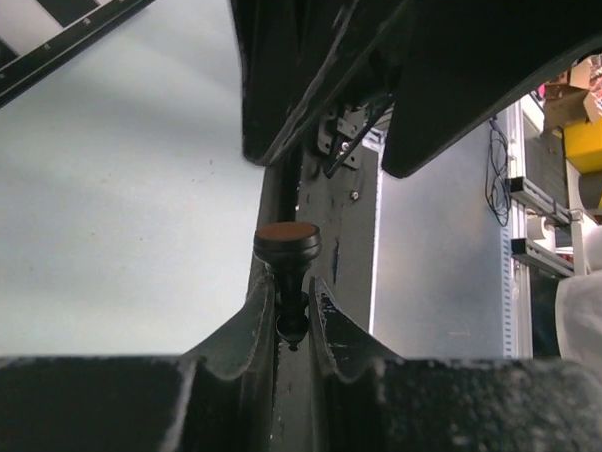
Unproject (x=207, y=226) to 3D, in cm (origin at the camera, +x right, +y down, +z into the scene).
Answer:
(-8.0, 0.0, 33.2)

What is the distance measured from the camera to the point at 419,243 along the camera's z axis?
525mm

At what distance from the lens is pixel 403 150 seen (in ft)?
0.54

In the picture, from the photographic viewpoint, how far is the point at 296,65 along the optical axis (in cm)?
9.7

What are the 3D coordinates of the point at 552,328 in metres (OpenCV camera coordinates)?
(0.535, 0.218, 0.825)

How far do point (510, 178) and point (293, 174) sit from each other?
546 mm

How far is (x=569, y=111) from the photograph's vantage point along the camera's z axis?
3402mm

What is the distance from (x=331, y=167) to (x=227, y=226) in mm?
142

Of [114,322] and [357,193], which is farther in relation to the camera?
[357,193]

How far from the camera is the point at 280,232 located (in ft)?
0.43

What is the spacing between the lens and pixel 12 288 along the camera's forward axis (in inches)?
9.42

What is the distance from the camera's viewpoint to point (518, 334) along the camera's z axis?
2.257 feet

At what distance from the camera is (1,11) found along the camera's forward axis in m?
0.24

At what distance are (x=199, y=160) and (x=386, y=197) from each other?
0.25 metres

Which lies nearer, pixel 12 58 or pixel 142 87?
pixel 12 58

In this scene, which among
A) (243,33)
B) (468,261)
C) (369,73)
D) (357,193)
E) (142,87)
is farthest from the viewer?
(468,261)

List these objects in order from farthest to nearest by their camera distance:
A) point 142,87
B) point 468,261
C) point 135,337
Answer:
point 468,261 > point 142,87 > point 135,337

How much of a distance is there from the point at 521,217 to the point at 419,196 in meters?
0.35

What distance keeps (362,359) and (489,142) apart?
2.450 feet

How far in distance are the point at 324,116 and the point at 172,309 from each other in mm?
256

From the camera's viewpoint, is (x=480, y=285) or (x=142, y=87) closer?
(x=142, y=87)

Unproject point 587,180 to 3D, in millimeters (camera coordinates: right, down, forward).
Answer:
(2499, -397, 3395)

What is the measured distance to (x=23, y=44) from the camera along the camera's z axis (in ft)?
0.80
